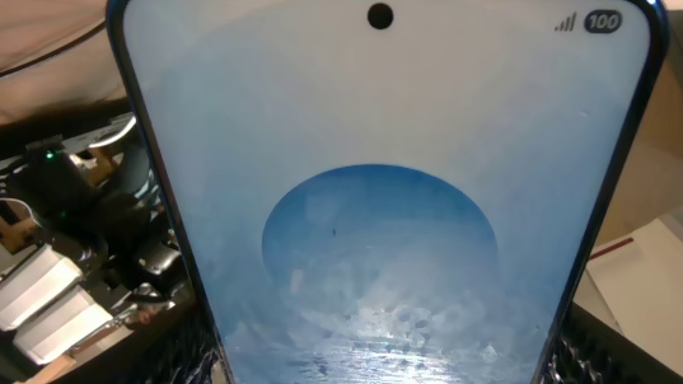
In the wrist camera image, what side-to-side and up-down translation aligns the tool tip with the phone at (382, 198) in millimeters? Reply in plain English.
Adjust 0 mm to the right and 33 mm up.
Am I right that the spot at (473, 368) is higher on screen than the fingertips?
No.
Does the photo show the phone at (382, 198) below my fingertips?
No.
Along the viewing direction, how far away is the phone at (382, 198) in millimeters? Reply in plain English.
78 mm or so.
